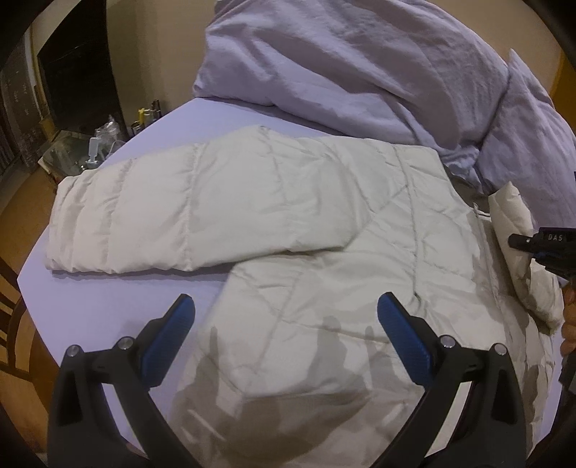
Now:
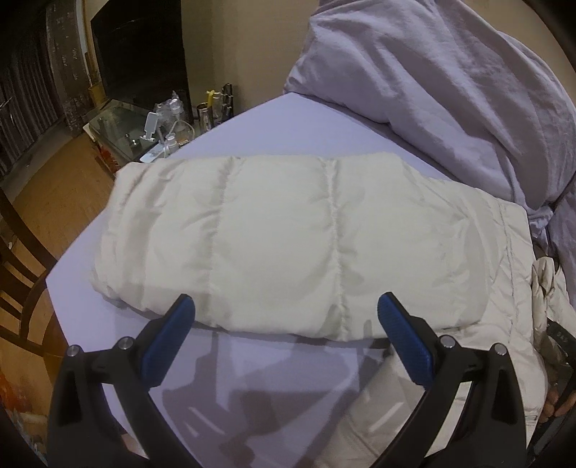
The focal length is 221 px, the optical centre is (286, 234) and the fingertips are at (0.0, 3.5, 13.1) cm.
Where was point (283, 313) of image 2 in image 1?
[146, 252]
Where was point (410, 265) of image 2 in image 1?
[242, 202]
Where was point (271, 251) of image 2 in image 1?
[143, 213]
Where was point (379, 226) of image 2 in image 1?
[221, 180]
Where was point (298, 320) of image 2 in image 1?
[154, 255]
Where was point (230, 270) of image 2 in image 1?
[119, 231]
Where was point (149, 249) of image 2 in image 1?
[76, 230]
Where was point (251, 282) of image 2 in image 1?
[130, 236]
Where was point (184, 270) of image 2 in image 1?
[93, 237]
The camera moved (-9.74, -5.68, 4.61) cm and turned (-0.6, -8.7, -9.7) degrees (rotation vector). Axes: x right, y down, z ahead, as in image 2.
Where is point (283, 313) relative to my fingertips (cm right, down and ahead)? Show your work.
Match in image 1: (146, 252)
Lens distortion: too large to triangulate
Depth ≈ 13.8 cm
Right of the camera ≈ -0.2 cm
Down from the camera ≈ 5.2 cm
Offset = (right, down, depth) - fingertips = (-0.2, 5.2, 13.8) - (0.0, 3.5, 13.1) = (-0.2, 1.7, 0.7) cm
Is that point where the fingertips would close? no
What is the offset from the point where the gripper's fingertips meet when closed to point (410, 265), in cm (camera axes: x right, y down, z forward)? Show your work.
Match in image 1: (242, 202)
Lens distortion: too large to triangulate
Depth ≈ 14.6 cm
Right of the camera ≈ 9.4 cm
Down from the camera ≈ 2.3 cm
Offset = (right, down, depth) - fingertips = (9.4, 2.3, 14.6) - (0.0, 3.5, 13.1) = (9.4, -1.2, 1.5) cm
Is that point where the fingertips would close? no
